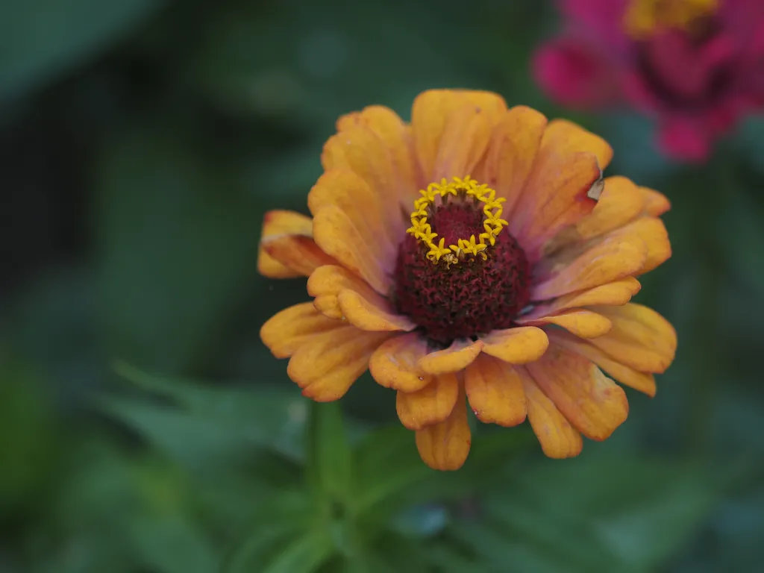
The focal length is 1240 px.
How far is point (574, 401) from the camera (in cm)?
17.9
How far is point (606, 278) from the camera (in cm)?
18.0
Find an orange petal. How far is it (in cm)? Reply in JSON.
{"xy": [595, 267], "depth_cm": 18.3}
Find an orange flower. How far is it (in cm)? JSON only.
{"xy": [472, 274], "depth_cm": 19.3}
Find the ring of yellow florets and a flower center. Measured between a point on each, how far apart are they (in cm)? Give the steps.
Ring of yellow florets: at (462, 244), depth ≈ 19.1 cm
Flower center: at (459, 264), depth ≈ 19.3 cm
Offset in the image plane ≈ 0.3 cm
Depth offset = 19.3 - 19.1 = 0.2 cm
Total distance = sqrt(offset in the image plane^2 + depth offset^2) = sqrt(0.3^2 + 0.2^2) = 0.4 cm
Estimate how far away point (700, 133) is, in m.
0.252
